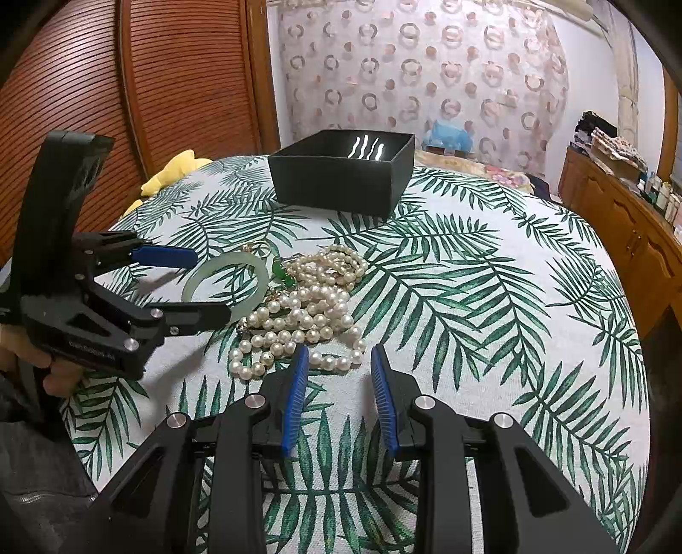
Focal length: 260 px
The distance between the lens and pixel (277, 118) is 205.9 cm.
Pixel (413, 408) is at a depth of 7.7 cm.
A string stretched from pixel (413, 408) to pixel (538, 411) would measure 9.3 cm.
